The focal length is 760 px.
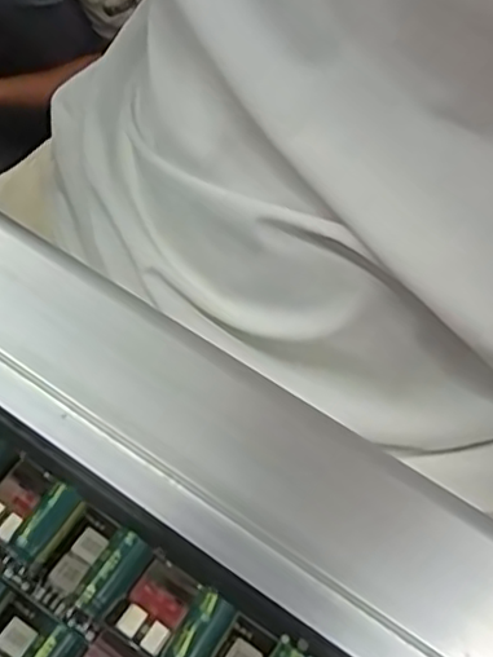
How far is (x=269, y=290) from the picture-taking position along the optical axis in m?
0.339

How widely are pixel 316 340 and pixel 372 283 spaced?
3.8cm

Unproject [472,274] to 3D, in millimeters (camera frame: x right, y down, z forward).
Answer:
(82, -19, 283)

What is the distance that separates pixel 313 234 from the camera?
318mm

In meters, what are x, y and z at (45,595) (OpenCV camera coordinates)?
(-0.046, 0.062, 0.170)

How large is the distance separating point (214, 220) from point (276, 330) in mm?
57

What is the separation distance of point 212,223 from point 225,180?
0.86 inches

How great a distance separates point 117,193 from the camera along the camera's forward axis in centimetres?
39.4

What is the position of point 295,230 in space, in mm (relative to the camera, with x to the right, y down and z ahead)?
(20, -41, 322)

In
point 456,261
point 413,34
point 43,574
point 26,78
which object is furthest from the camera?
point 26,78

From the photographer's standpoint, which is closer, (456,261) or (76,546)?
(76,546)

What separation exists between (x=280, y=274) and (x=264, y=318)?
0.93 inches

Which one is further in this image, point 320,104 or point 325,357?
point 325,357

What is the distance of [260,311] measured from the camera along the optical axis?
34.5 centimetres

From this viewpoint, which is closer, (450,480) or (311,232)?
(311,232)

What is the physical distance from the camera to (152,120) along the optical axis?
0.367 meters

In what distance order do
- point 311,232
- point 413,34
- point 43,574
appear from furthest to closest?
point 311,232 > point 413,34 > point 43,574

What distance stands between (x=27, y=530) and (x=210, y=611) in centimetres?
4.5

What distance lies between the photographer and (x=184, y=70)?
1.113ft

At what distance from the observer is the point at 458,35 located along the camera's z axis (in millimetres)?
246

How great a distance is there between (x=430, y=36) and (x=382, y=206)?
65 mm

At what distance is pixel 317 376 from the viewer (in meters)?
0.349

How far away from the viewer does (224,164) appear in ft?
1.085
